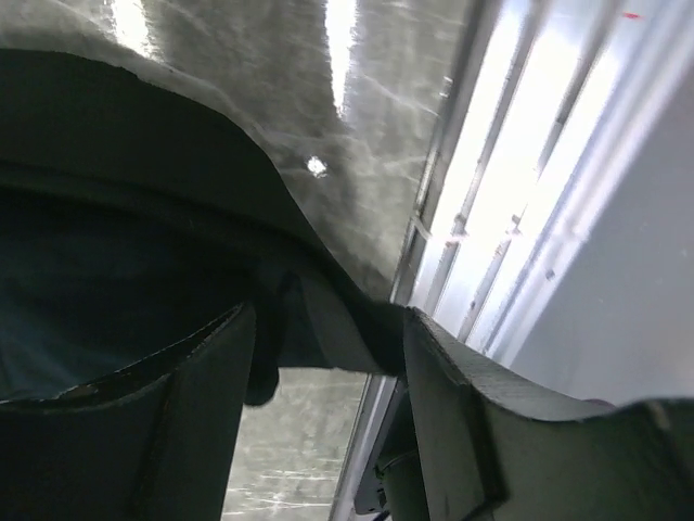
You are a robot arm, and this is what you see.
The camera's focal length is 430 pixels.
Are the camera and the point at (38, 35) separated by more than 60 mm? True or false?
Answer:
True
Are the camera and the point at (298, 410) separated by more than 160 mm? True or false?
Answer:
True
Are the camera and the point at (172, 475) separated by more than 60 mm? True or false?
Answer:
True
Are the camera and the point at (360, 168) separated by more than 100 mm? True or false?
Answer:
True
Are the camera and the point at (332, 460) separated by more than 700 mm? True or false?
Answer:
False
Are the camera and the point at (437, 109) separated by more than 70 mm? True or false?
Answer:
True
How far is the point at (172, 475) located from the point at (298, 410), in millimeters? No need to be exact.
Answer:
In the real scene, the point at (172, 475) and the point at (298, 410) are separated by 202 mm, point to point.
